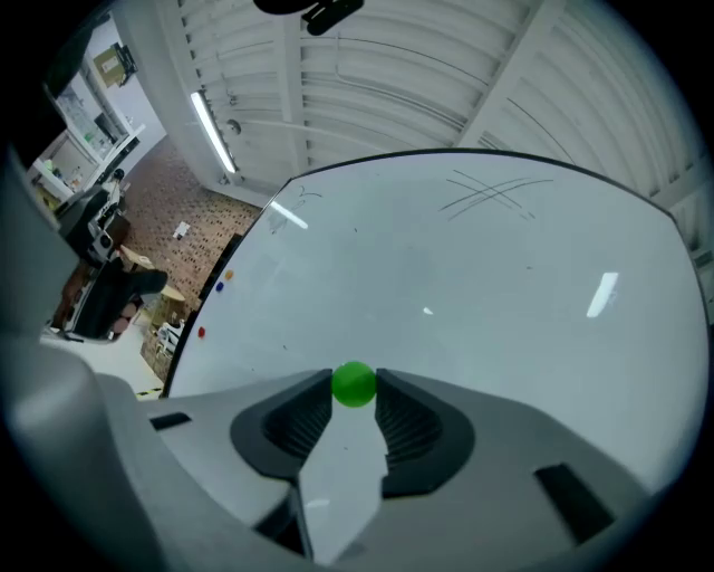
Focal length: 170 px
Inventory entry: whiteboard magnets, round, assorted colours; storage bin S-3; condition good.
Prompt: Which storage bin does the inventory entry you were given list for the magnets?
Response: Bin S-3

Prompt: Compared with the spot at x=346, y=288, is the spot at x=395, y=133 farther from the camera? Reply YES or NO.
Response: YES

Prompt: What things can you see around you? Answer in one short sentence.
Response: I can see a whiteboard with a few dark marks, small coloured round magnets, a green round object in my gripper, a ceiling light and a cluttered work area.

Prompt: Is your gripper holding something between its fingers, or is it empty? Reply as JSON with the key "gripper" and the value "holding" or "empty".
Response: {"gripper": "holding"}

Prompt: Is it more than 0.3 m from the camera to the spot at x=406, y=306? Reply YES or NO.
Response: NO

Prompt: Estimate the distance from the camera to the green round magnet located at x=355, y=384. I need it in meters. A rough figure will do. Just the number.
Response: 0.10

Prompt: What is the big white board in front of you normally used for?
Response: Writing and drawing with markers

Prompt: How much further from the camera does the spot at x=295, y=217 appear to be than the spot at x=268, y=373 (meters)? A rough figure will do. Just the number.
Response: 0.17

